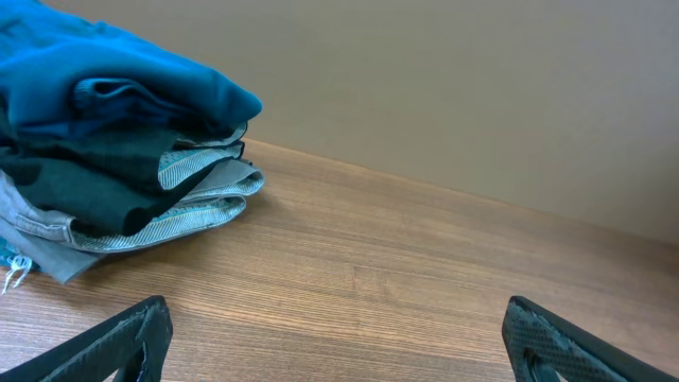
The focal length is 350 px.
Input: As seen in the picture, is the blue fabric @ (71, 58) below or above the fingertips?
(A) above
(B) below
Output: A
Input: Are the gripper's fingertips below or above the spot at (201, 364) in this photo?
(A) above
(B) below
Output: A
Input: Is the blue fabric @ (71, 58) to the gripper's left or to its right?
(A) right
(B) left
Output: B
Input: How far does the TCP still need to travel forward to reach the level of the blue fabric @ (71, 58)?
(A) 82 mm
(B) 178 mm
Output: B
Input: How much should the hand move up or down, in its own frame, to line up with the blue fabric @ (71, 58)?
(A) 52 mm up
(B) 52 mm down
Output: A
